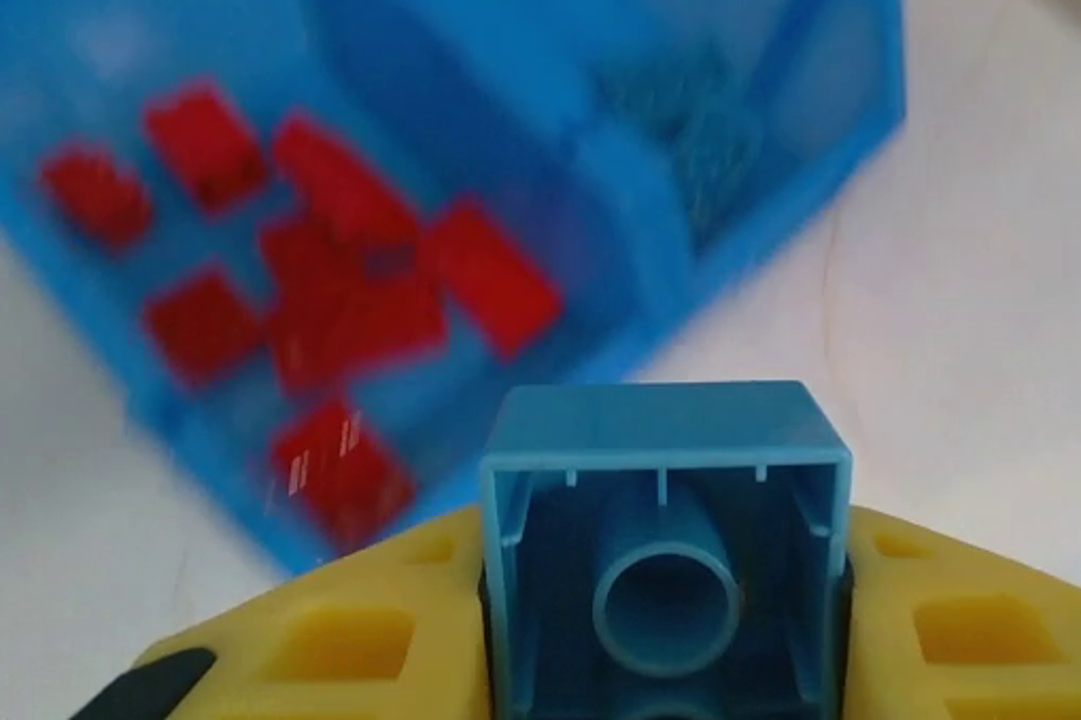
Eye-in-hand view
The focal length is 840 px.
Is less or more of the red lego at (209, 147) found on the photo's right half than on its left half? Less.
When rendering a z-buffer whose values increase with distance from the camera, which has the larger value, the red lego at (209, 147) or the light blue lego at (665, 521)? The red lego.
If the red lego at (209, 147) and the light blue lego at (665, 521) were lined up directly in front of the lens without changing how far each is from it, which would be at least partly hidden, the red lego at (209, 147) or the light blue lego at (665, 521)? The red lego.
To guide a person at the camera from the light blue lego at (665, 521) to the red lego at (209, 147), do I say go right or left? Left.
